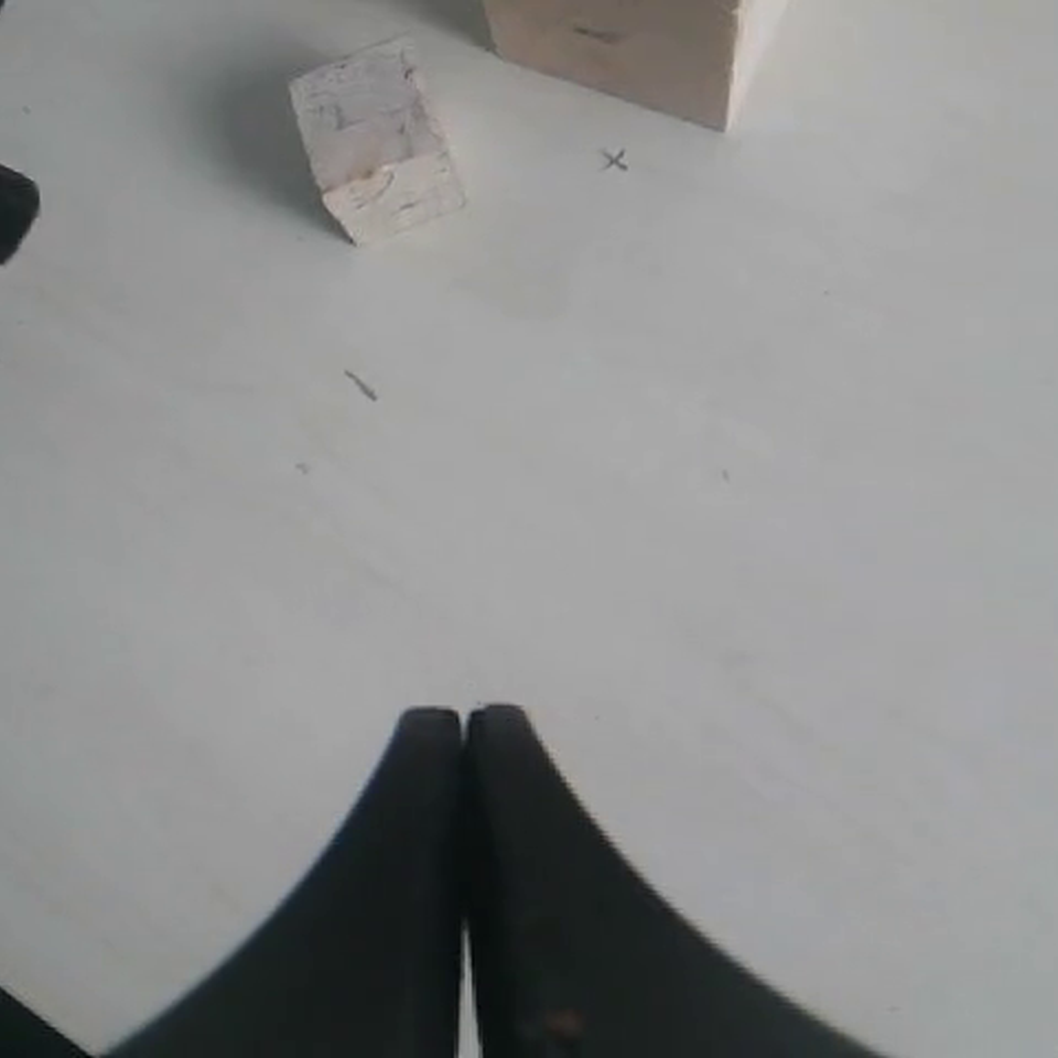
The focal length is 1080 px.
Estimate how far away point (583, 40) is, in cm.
32.2
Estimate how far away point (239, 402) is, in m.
0.356
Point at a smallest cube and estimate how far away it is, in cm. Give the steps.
Position in the image: (373, 137)
Edges: (346, 61), (405, 229)
Size in the image = √((405 - 346)² + (229 - 61)²) = 178 px
Actual size ≈ 5.3 cm
Distance from the camera = focal length · actual size / size in the image = 1080 · 5.3 / 178 = 32.2 cm
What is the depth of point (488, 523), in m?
0.332
